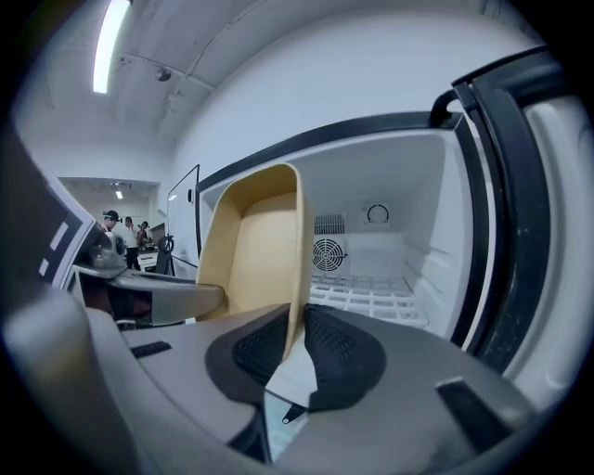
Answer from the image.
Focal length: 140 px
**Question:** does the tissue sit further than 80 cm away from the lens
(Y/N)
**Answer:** No tissue in view, so I can't say.

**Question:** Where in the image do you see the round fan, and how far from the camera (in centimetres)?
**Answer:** (327,254), 33.9 cm

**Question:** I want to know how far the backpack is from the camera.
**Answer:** I can't tell, because I don't see any backpack.

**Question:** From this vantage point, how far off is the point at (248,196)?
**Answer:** 15.8 cm or so.

